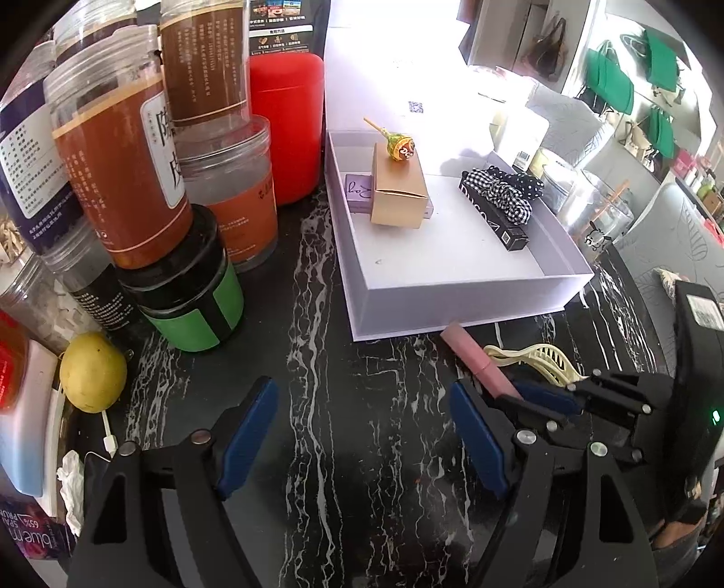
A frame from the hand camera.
### Under 100mm from the camera, the lollipop @ (398, 144)? Return a boolean.
False

### Along the viewing direction, how far away is the point at (414, 161)?
~238mm.

### What's the z-distance of the point at (298, 486) from the camera?
~137mm.

### The purple card box @ (357, 190) closer than 200mm to the lens? Return a boolean.
False

### What depth would a depth sensor at the camera report for the long black box @ (497, 217)?
~267mm.

### Tell me whether the gold carton @ (398, 190) is closer to the camera than the green-labelled black jar @ (190, 294). Return a boolean.
False

